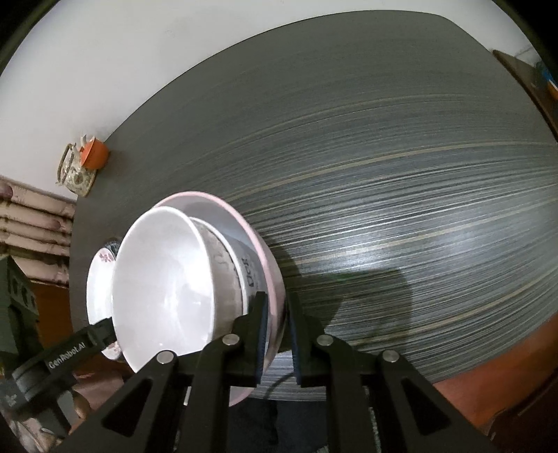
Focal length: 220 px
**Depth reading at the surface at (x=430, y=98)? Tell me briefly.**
14.7 cm, roughly.

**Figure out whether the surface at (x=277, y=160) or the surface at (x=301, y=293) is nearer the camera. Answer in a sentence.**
That's the surface at (x=301, y=293).

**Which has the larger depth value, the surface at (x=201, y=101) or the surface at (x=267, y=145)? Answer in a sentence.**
I think the surface at (x=201, y=101).

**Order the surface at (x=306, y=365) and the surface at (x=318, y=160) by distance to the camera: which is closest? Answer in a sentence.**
That would be the surface at (x=306, y=365).

